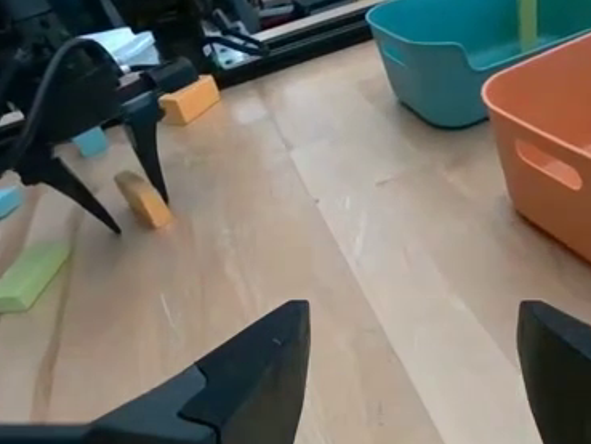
**Question:** Is it the case that point (282, 98) lies farther from the camera than point (354, 238)?
**Answer:** Yes.

**Question:** Please tell me whether point (100, 98) or point (305, 169) is farther from the camera.
**Answer:** Point (305, 169).

**Question:** How far does the camera sit from point (16, 31)? Roughly is fine.
**Answer:** 36 centimetres.

**Question:** What's the depth of point (40, 140) in this frame? Roughly is fine.
**Answer:** 38 centimetres.

**Question:** How far off is point (100, 98) from point (7, 372)? Roughly is fine.
**Answer:** 18 centimetres.

**Question:** What's the depth to point (7, 372)? Roughly is fine.
**Answer:** 34 centimetres.

